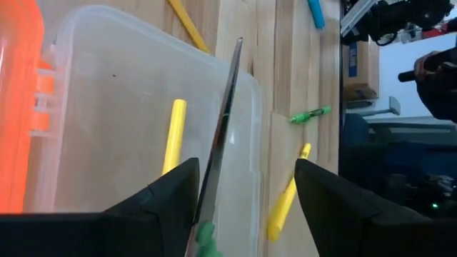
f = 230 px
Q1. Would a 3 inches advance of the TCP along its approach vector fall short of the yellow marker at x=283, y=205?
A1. Yes

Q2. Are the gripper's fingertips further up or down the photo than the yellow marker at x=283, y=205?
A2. Up

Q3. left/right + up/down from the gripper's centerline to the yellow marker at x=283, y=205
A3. Right by 2 inches; down by 4 inches

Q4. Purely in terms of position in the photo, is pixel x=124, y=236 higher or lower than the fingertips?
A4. Lower

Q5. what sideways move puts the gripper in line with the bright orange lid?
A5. Left by 4 inches

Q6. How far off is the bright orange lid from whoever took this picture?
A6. 4 inches

